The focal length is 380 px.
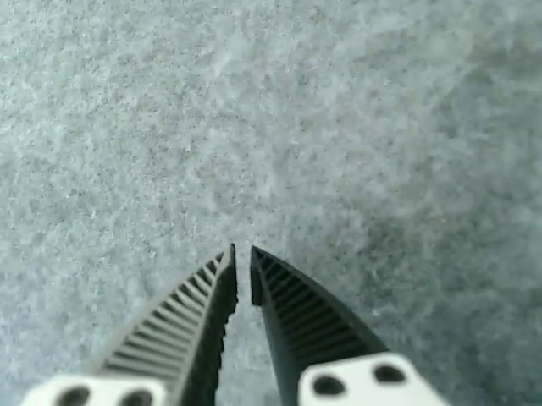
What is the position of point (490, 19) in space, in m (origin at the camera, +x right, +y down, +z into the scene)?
(0.084, -0.071, 0.145)

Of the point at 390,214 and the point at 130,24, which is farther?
the point at 130,24

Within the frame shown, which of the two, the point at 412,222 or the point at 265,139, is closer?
the point at 412,222

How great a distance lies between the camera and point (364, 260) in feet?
0.472

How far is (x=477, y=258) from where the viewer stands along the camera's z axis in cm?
13.3

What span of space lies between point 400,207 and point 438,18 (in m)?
0.077

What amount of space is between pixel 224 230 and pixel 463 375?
0.102 metres

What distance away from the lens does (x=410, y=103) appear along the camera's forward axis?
0.149 metres

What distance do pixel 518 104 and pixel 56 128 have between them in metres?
0.212

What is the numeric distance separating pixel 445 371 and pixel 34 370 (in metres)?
0.180

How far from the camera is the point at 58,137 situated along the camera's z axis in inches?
7.94

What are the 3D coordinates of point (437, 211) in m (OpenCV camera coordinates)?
(0.061, 0.002, 0.139)

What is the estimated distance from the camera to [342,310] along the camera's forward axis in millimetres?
93

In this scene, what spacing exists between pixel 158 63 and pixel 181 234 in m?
0.087

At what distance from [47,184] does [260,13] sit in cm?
13.8

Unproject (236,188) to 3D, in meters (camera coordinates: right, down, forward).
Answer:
(-0.014, -0.007, 0.165)

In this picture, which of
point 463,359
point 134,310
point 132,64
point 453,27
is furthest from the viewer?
point 132,64

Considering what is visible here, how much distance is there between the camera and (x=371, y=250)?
0.144m

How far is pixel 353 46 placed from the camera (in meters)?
0.159

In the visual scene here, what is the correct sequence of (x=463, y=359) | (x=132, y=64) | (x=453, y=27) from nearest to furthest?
(x=463, y=359), (x=453, y=27), (x=132, y=64)

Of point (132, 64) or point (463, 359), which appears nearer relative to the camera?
point (463, 359)

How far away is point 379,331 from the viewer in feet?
0.453

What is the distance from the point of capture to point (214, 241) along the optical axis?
0.164 metres
